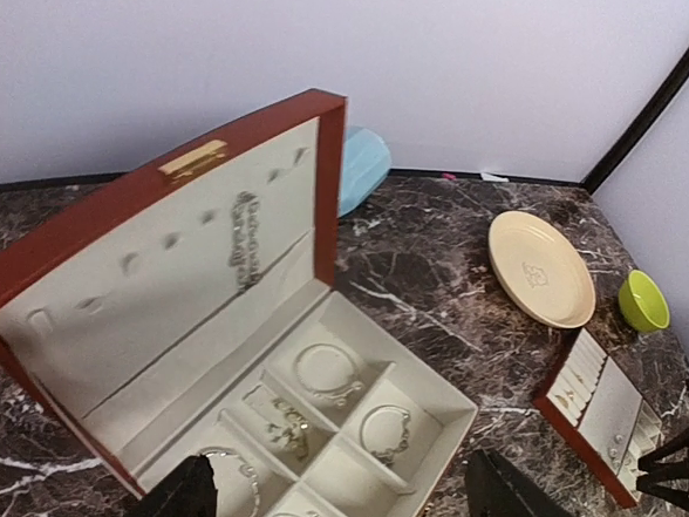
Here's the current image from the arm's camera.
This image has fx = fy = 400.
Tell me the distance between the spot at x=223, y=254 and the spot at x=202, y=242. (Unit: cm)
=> 2.2
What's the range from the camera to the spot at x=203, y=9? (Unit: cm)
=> 32.4
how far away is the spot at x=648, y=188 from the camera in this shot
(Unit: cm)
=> 70.4
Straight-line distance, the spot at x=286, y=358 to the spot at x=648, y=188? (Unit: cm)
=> 84.1
